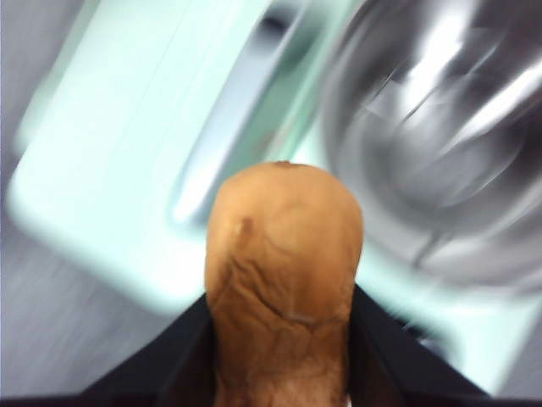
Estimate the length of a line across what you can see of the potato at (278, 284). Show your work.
True size: about 3.4 cm
Edge pixels: (205, 284), (353, 284)
Size in pixels = 353 - 205 = 148 px
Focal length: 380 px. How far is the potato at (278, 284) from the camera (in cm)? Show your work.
Depth = focal length * true size / size in pixels = 380 * 3.4 / 148 = 8.7 cm
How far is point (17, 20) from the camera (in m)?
0.374
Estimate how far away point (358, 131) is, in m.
0.238
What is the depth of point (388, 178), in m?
0.238
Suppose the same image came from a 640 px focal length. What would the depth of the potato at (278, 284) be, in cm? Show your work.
Depth = focal length * true size / size in pixels = 640 * 3.4 / 148 = 14.7 cm
